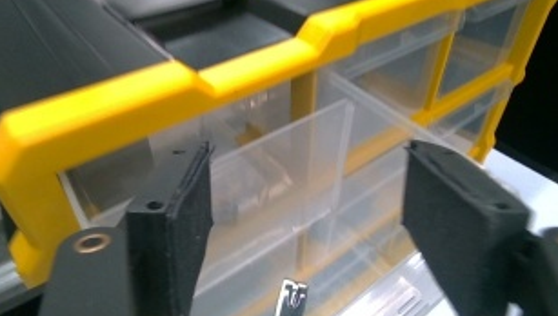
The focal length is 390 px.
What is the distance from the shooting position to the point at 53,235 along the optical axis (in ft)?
0.442

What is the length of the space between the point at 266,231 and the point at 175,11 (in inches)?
4.60

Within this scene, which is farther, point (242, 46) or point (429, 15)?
point (429, 15)

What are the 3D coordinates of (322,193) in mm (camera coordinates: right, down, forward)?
(22, 18, 206)

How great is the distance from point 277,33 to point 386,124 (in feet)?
0.217

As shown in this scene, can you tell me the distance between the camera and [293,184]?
18.3 cm

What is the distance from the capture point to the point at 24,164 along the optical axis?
0.378 ft

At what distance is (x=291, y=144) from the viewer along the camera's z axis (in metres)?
0.164

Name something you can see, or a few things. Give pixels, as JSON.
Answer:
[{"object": "clear drawer", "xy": [282, 175]}]

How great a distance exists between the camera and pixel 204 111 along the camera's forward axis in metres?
0.149

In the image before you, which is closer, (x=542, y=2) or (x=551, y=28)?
(x=542, y=2)

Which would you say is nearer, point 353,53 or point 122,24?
point 122,24

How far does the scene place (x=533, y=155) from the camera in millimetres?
1301

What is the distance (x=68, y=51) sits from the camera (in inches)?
5.97

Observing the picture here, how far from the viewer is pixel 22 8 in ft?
0.621

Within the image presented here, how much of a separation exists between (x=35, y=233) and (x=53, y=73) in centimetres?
5.7

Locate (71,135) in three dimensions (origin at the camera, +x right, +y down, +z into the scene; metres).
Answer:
(-0.065, -0.007, 0.120)
